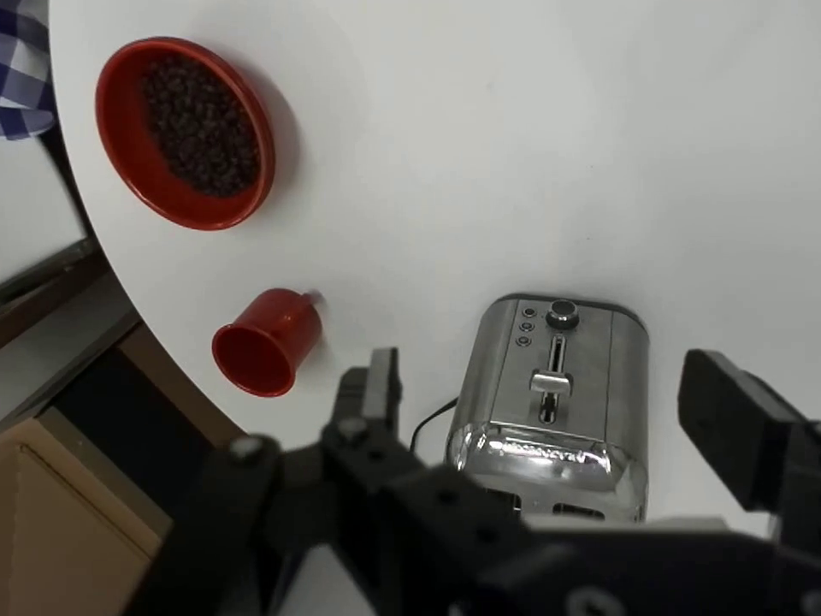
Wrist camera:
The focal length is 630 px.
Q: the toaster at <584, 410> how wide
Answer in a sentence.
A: For the toaster at <584, 410>, the width is 0.147m.
